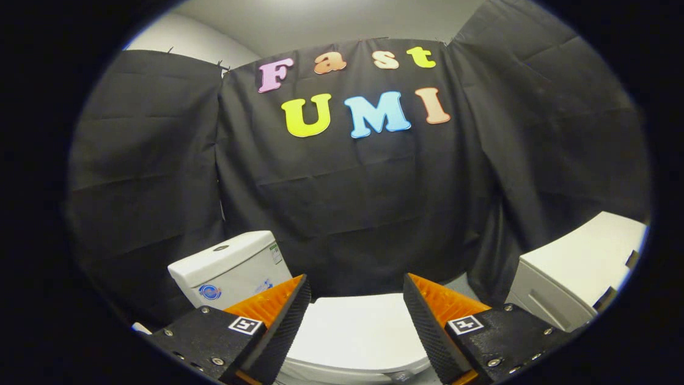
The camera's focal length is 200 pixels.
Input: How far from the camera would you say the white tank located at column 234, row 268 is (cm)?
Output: 45.0
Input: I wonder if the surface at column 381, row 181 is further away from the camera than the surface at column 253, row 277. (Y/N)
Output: Y
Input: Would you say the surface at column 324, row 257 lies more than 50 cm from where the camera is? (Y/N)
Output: Y
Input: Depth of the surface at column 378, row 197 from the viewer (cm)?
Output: 111.1
